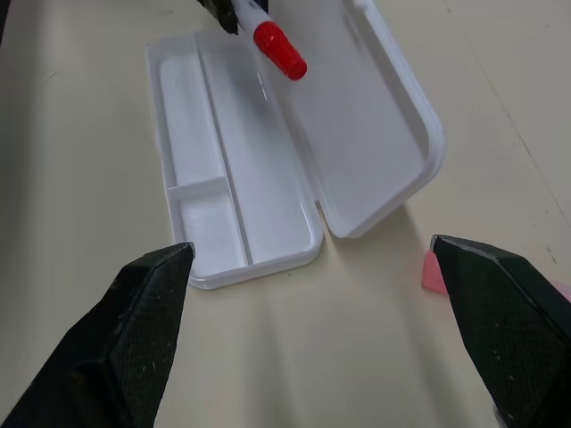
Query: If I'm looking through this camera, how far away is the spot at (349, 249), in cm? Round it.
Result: 22 centimetres
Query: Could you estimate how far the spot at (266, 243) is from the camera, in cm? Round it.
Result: 21 centimetres
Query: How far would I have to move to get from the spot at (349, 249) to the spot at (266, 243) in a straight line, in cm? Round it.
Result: 5 centimetres
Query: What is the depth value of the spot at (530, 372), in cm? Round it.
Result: 6 centimetres
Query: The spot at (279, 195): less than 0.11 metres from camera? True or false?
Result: false
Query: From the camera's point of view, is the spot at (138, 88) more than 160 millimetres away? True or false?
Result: true
